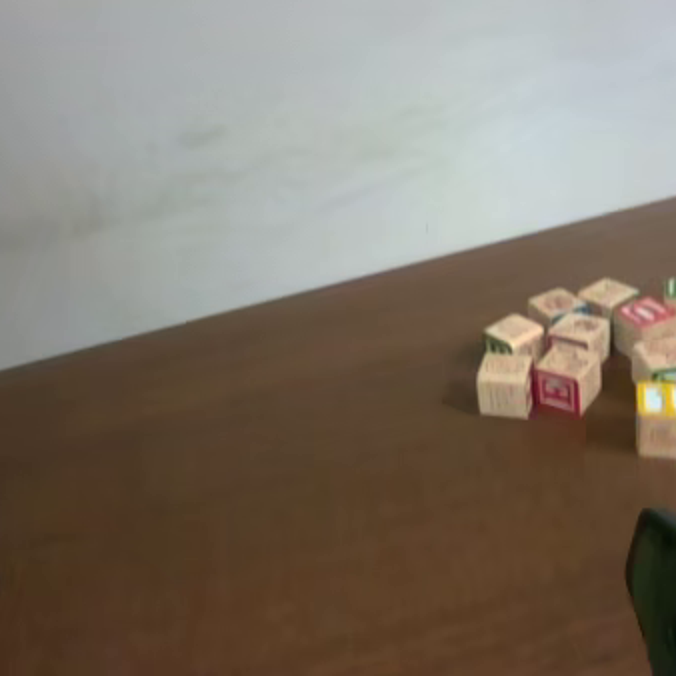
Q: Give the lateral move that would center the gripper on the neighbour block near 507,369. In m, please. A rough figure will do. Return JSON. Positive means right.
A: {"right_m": 0.12}
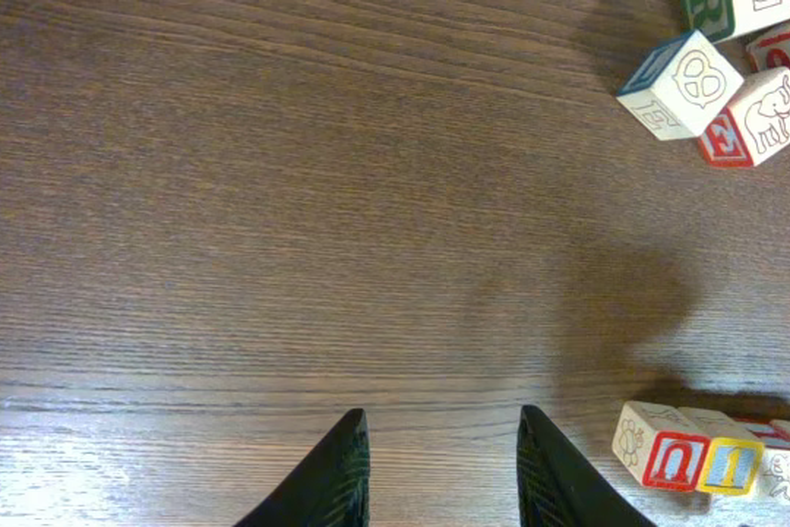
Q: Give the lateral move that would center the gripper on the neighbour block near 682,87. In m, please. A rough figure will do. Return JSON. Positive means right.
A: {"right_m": 0.09}
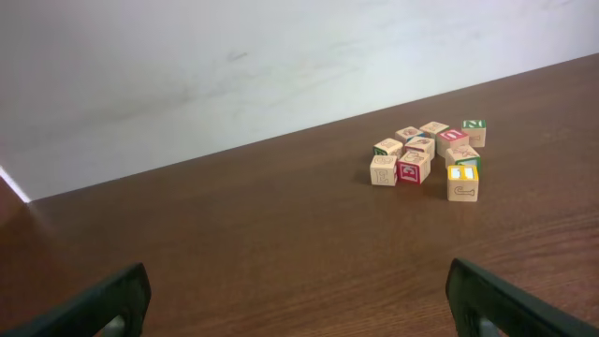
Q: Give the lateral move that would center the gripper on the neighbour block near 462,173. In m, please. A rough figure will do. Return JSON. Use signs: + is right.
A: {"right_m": 0.18}
